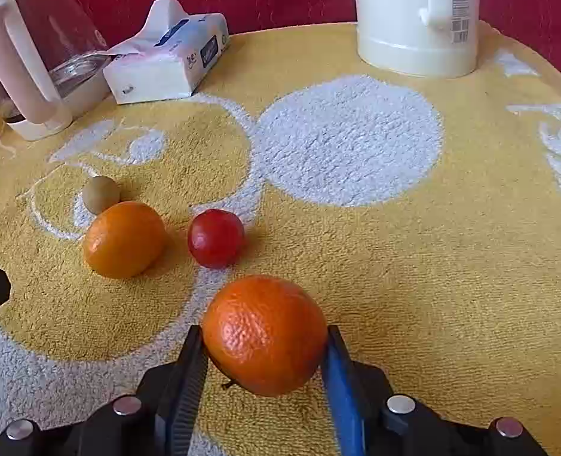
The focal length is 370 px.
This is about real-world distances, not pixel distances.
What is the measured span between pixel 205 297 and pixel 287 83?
8.61 inches

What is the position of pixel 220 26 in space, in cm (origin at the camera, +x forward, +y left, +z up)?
(36.8, 6.4, 22.9)

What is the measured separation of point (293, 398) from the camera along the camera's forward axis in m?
0.131

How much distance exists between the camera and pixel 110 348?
0.513ft

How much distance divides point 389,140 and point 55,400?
24.5 centimetres

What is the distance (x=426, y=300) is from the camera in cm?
15.2

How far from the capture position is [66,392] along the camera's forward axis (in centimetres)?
14.1

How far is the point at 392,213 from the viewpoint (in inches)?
7.43

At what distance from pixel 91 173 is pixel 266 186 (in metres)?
0.138

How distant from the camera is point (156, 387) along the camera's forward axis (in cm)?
8.3

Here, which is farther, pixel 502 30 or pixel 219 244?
pixel 502 30

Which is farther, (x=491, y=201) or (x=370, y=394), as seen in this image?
(x=491, y=201)

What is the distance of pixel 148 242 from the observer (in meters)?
0.175

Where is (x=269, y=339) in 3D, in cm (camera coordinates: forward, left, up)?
(9.8, 0.3, -3.1)

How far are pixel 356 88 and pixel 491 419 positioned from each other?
0.255m

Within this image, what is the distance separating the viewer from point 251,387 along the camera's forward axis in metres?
0.102

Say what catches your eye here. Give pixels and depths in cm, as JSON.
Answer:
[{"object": "yellow towel", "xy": [385, 272], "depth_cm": 16.5}, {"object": "tomato", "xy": [215, 239], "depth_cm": 17.0}, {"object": "tangerine", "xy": [265, 334], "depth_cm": 9.9}, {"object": "small brown fruit", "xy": [101, 194], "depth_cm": 21.3}]

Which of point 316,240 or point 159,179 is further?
point 159,179
